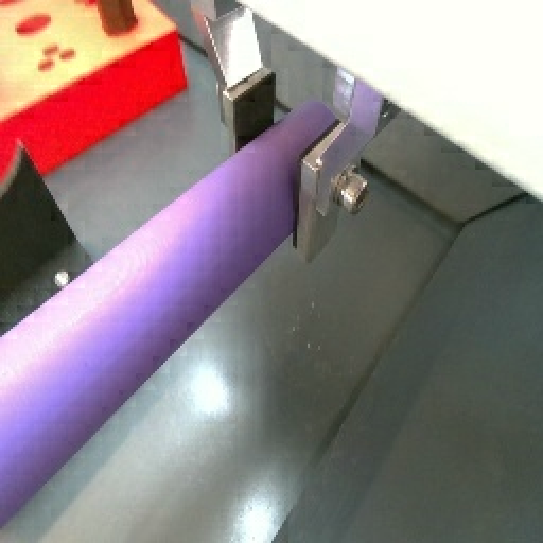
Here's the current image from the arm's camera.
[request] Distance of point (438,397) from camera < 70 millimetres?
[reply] No.
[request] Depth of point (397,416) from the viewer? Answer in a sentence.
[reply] It's roughly 166 millimetres from the lens.
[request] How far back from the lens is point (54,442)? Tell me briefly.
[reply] Around 89 millimetres.
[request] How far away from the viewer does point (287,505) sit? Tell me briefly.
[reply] Roughly 178 millimetres from the viewpoint.
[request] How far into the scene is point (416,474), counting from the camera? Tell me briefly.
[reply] About 140 millimetres.
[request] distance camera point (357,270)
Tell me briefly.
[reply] Somewhere near 243 millimetres.
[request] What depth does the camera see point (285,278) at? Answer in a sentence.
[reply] The depth is 243 millimetres.
